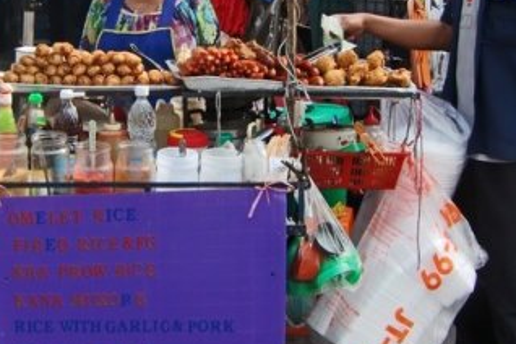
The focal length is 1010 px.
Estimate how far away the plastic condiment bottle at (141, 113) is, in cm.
344.5
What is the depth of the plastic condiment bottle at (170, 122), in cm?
370.5
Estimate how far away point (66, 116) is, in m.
3.60
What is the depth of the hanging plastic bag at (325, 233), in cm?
331.4
